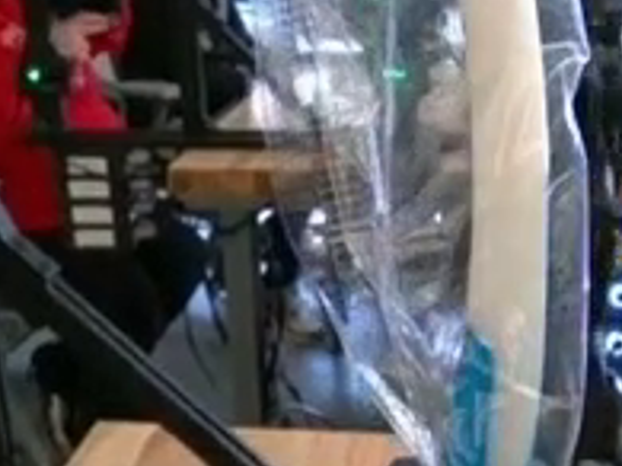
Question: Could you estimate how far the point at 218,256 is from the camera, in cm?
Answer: ~179.8 cm

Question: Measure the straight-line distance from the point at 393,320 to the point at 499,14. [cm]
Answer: ~3.0 cm

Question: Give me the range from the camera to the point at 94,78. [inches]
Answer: ~75.6 in

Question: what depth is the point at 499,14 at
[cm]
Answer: ~8.7 cm

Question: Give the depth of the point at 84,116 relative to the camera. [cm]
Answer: ~188.5 cm

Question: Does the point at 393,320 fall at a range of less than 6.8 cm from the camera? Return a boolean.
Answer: false

